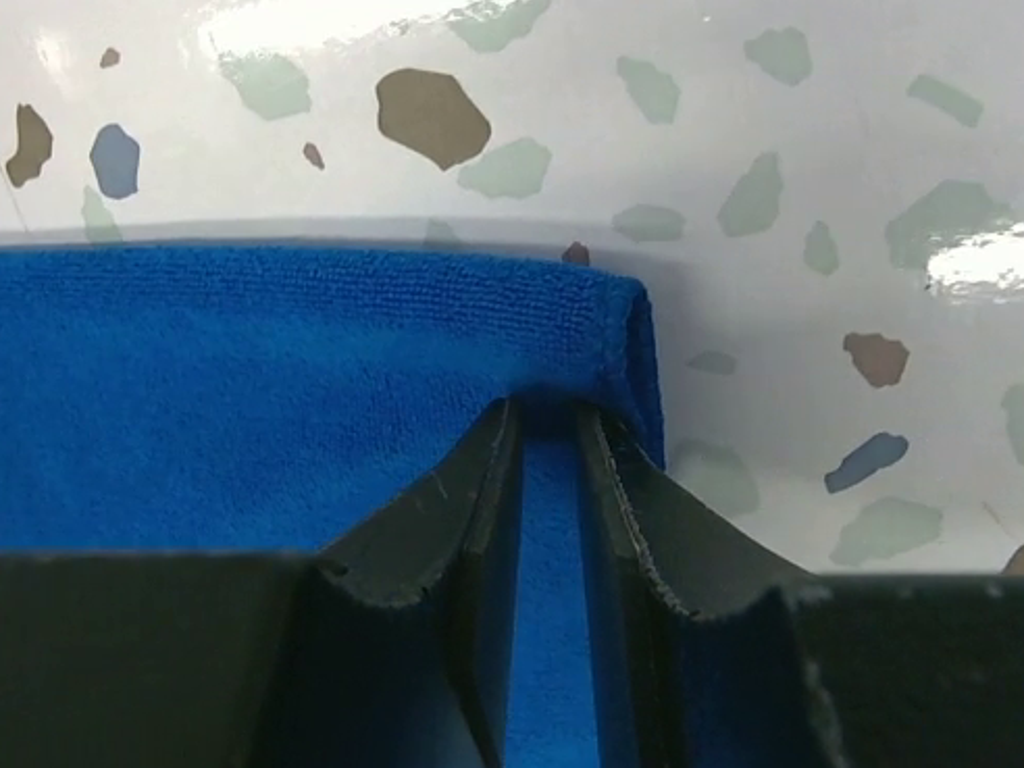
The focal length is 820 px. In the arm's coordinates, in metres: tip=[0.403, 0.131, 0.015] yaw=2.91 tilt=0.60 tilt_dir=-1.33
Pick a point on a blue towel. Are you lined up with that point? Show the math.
Blue towel: pixel (152, 396)
Where the gripper would land if lowered straight down: (547, 419)
Error right in the image ≈ -0.093 m
Error up in the image ≈ -0.010 m (as if seen from straight overhead; perspective puts the point's pixel above the landing spot)
Image right, in the arm's axes = (cos(yaw), sin(yaw)) = (cos(2.91), sin(2.91)) = (-0.973, 0.230)
Image up, in the arm's axes = (-sin(yaw), cos(yaw)) = (-0.230, -0.973)
Move = error right * image right + error up * image up = -0.093 * (-0.973, 0.230) + (-0.010) * (-0.230, -0.973) = (0.093, -0.012) m
Goal = tip + move = (0.403, 0.131) + (0.093, -0.012) = (0.496, 0.119) m
Length of the move = sqrt(0.093^2 + (-0.012)^2) = 0.094 m
Lined up (within 0.02 m)? 0.094 >= 0.02, so no
